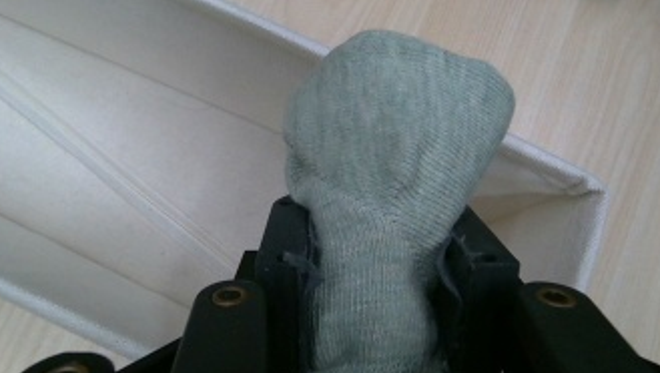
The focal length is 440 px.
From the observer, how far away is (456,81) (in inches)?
3.73

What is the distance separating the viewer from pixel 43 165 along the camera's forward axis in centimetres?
22.1

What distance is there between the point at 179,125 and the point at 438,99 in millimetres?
171

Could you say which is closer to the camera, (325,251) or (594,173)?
(325,251)

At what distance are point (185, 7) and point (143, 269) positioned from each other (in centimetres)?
12.6

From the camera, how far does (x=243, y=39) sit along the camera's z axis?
0.151 meters

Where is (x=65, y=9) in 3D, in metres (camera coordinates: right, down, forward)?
(-0.120, -0.080, 0.199)

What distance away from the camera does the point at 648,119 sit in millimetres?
253

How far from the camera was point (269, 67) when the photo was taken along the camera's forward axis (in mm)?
163

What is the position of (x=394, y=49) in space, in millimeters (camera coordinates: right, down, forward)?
(14, -30, 96)

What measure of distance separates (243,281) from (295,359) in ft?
0.061

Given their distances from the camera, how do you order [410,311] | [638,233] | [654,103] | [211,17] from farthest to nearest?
[654,103] > [638,233] > [211,17] > [410,311]

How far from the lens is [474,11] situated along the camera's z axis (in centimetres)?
26.7

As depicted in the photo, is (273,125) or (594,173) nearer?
(273,125)

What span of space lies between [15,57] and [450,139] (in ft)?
0.813

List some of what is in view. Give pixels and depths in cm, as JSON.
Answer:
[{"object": "pale grey-green rolled sock", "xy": [394, 167], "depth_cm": 9.1}]

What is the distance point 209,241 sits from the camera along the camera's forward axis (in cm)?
21.6

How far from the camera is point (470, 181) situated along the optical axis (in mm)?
94
